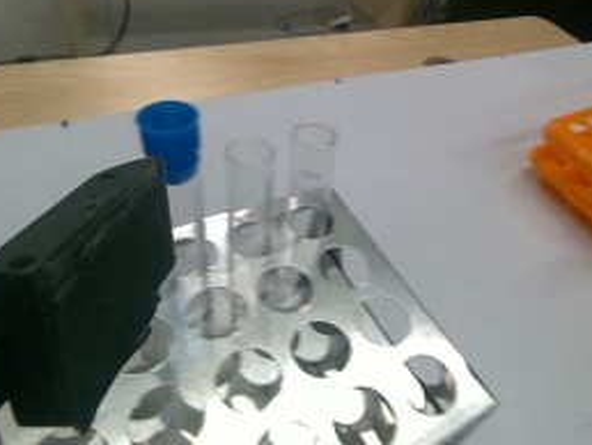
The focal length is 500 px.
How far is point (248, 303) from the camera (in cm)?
15.6
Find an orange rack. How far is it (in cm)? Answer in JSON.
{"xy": [581, 159], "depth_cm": 31.7}
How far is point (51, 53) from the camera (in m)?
1.496
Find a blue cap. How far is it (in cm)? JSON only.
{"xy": [166, 118], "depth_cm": 13.5}
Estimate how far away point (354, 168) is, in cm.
33.1
